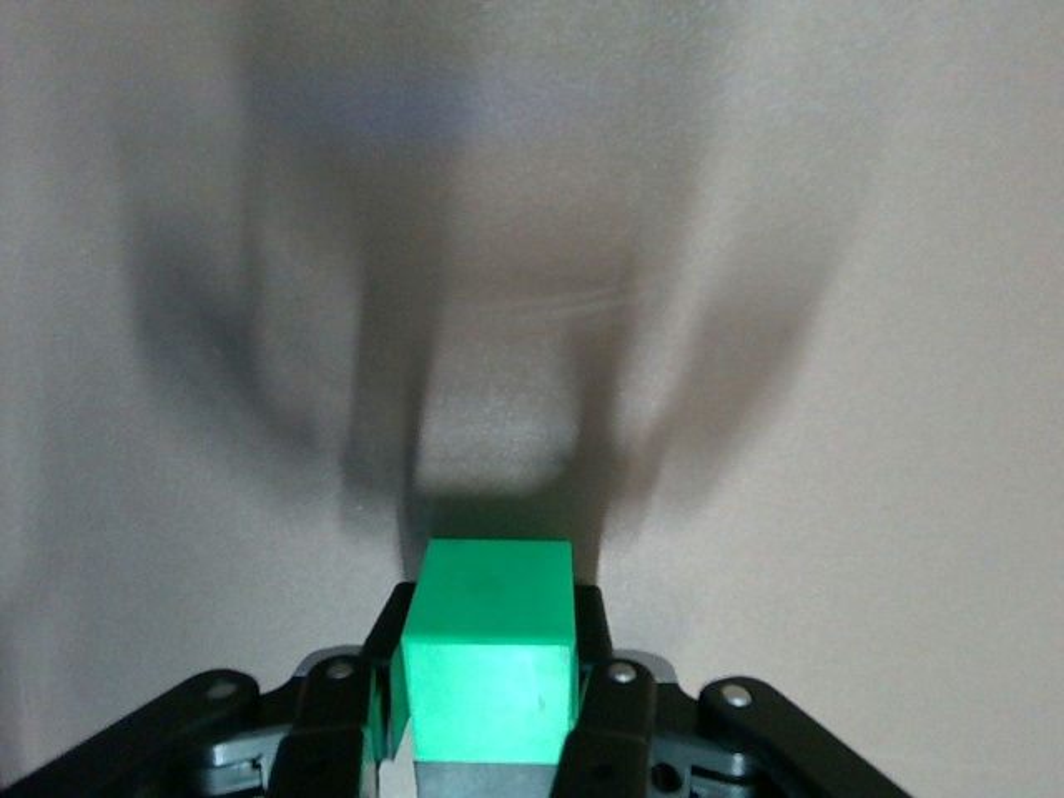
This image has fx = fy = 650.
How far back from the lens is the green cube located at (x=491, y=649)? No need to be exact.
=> 5 in
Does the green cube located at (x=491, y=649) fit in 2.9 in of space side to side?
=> yes
